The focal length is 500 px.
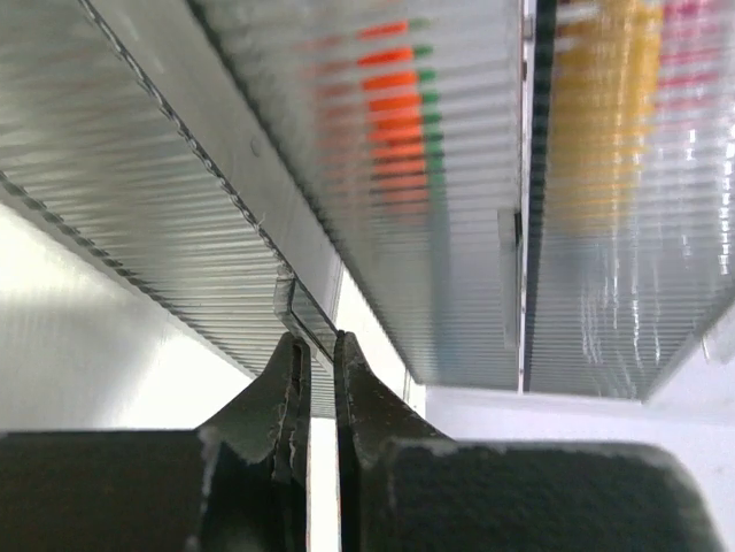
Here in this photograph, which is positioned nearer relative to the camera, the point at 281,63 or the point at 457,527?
the point at 457,527

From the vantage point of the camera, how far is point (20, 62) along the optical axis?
84 millimetres

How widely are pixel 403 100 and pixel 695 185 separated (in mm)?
67

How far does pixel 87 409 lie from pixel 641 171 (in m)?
0.16

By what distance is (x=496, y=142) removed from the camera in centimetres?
10.4

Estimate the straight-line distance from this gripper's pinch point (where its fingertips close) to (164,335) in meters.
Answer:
0.07

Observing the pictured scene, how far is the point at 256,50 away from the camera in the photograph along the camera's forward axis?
0.09 m

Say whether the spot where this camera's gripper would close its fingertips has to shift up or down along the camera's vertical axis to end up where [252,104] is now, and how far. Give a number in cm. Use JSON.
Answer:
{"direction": "up", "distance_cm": 5.6}

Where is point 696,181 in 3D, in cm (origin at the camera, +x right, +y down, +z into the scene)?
(6.9, -2.0, 11.0)

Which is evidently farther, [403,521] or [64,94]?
[64,94]

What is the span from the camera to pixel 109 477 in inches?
1.20

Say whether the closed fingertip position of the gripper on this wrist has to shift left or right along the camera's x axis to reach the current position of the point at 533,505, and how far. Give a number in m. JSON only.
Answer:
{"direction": "right", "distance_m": 0.023}

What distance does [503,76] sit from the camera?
90 mm

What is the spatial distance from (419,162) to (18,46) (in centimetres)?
8.0

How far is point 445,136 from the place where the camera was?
0.10 meters

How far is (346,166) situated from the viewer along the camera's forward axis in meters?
0.12

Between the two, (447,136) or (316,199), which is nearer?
(447,136)

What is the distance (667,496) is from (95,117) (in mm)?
105

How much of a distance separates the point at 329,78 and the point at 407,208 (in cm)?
4.4

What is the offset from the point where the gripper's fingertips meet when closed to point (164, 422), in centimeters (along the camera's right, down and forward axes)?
(-6.0, 3.3, 2.4)

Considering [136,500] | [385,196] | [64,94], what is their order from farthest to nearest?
[385,196]
[64,94]
[136,500]

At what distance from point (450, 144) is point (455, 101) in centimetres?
1.2

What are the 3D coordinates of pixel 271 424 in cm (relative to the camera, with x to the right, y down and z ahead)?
(-1.5, 2.4, 7.8)

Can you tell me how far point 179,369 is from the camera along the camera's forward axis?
18.2 centimetres

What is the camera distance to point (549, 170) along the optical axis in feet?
0.36

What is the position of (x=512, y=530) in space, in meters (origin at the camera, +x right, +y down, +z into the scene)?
(0.009, 0.015, 0.030)

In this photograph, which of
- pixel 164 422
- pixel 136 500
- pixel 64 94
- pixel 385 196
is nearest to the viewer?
pixel 136 500
